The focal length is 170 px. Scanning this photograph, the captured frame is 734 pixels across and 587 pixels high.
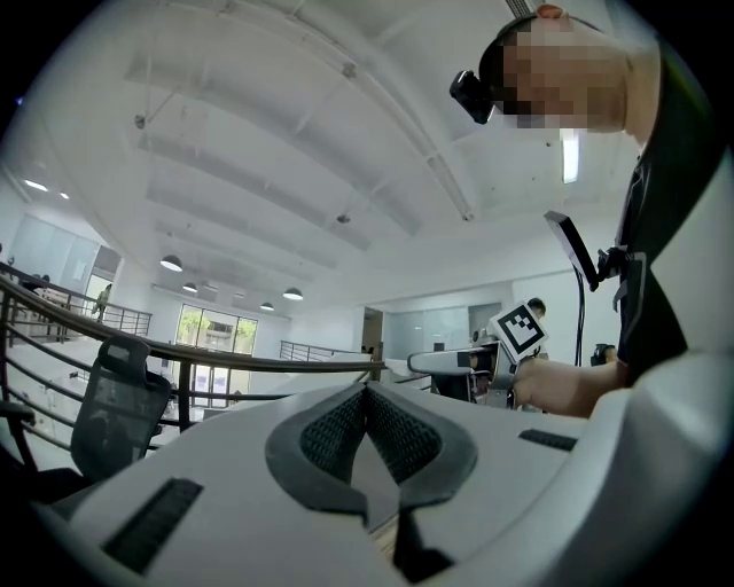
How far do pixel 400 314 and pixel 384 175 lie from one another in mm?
4367

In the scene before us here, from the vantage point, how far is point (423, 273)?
3548 mm

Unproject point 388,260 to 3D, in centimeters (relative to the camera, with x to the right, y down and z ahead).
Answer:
(54.2, -91.0, 422.7)

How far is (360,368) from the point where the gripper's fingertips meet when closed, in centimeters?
152.8

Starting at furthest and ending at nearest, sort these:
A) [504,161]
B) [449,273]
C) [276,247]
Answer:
1. [276,247]
2. [449,273]
3. [504,161]

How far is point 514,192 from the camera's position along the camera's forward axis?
2127 millimetres

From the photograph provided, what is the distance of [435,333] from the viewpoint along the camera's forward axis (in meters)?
5.03

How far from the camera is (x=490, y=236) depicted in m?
2.69

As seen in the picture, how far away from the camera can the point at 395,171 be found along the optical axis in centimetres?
238.0

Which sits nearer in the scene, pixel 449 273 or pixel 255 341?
pixel 449 273

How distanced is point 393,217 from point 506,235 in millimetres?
2108

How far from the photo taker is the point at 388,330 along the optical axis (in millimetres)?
5990

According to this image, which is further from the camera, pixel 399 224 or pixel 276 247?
pixel 276 247

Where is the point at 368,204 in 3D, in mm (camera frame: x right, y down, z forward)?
(48, -1841, 3201)

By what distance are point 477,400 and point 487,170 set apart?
3148 millimetres

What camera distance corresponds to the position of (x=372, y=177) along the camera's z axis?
2.53 metres

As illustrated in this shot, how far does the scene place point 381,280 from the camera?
4.25m

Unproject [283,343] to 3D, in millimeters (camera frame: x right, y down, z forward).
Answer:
(-3300, 1841, 6485)

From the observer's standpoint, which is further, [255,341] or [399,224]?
[255,341]

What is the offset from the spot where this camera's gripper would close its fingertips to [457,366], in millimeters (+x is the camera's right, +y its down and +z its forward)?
(99, 28, 74)

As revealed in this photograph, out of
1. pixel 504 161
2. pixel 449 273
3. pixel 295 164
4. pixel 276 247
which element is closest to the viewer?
pixel 504 161

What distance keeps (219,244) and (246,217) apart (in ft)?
5.81

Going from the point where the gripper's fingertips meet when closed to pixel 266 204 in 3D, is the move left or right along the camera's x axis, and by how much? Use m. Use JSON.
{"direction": "left", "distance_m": 2.158}

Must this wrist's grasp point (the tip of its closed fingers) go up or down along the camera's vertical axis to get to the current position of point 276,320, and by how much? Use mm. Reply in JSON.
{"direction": "down", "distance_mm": 883}

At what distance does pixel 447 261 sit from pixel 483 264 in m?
0.69

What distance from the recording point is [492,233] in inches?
105.24

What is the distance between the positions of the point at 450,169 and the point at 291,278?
5.70 meters
